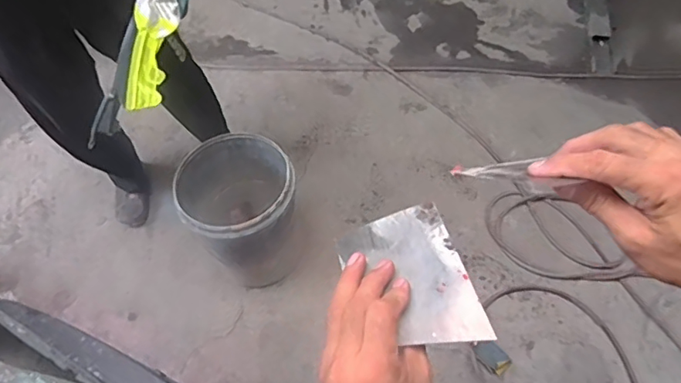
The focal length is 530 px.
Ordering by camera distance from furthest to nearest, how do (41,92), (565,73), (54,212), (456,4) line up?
(456,4)
(565,73)
(54,212)
(41,92)

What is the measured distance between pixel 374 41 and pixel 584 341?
128.3cm

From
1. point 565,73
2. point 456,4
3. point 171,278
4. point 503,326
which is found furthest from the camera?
point 456,4

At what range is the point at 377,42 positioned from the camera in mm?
2046

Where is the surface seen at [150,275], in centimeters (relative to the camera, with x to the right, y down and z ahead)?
(-55.6, 24.5, 156.0)

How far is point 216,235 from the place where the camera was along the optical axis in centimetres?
125.4

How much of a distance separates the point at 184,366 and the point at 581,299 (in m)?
1.058

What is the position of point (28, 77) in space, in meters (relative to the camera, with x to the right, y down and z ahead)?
(-0.682, -0.249, 1.168)

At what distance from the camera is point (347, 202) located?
5.444ft

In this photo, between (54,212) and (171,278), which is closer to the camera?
(171,278)

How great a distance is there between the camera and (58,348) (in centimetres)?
100.2

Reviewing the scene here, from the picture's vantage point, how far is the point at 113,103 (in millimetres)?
916

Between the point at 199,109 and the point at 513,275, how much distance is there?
0.996 metres

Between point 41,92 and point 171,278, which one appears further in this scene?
point 171,278

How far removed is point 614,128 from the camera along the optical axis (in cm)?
38.9

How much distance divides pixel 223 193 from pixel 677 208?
121.0 centimetres

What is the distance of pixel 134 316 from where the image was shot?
1538 mm

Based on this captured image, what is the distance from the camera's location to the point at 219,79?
6.470 ft

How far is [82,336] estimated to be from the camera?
1029 millimetres

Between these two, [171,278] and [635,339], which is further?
[171,278]

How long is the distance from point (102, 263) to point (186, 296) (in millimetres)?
292

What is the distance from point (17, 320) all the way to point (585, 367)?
4.118 feet

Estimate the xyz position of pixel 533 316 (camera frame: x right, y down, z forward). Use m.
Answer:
(0.497, 0.322, 1.378)
